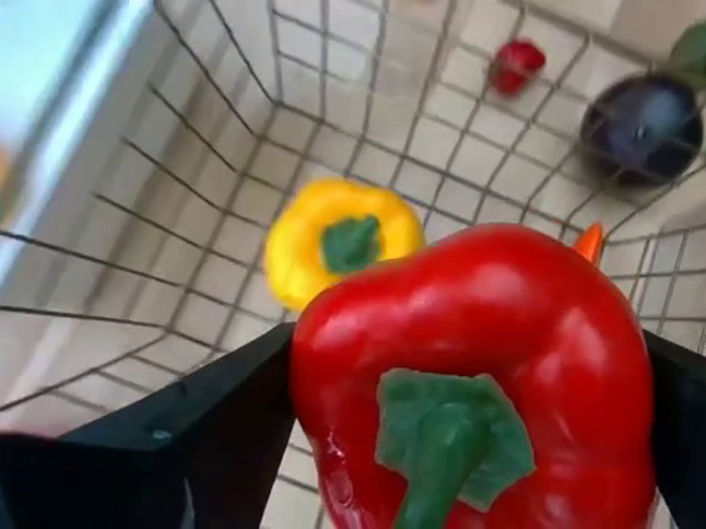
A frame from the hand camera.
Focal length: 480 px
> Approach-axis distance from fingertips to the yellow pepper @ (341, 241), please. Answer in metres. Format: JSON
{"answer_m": 0.109}
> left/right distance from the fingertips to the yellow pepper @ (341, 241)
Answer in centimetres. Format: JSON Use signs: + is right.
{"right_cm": -4.4}
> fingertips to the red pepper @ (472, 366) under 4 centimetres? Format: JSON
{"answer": true}
